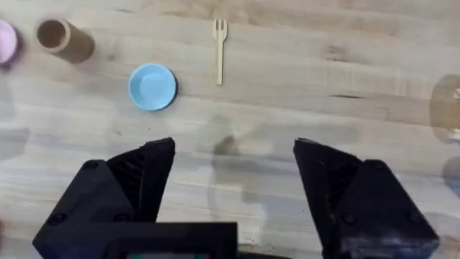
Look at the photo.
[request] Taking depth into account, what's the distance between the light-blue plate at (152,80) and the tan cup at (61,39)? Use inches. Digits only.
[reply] 6.3
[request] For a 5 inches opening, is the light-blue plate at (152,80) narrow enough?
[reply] yes
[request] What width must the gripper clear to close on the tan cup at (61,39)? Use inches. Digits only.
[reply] 2.1
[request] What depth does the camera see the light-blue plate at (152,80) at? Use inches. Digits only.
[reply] 17.3
